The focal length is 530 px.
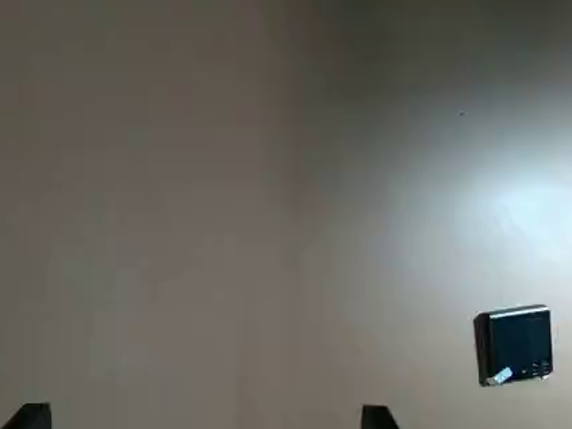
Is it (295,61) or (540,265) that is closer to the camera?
(295,61)

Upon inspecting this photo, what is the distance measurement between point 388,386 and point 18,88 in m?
0.548

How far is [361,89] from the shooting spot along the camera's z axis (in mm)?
605

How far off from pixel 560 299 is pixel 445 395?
177mm

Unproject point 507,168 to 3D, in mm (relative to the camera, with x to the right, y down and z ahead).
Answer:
(253, -52, 630)

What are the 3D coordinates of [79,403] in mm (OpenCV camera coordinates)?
(-245, 225, 591)

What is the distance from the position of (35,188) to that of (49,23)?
0.182m

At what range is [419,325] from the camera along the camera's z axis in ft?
2.066

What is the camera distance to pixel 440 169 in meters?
0.621

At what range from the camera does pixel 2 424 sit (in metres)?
0.582

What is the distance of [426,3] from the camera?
60.7cm

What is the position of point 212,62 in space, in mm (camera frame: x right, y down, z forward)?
(-82, -167, 585)

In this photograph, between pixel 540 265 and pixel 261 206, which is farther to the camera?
pixel 540 265

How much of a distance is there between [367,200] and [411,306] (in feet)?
0.446

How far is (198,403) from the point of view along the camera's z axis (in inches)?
23.88

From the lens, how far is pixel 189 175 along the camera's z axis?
0.590m

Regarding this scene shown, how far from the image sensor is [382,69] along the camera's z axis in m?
0.606

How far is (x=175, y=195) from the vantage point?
1.933 ft

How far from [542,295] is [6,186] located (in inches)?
25.09

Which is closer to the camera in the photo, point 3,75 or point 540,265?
point 3,75

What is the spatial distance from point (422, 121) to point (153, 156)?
12.06 inches
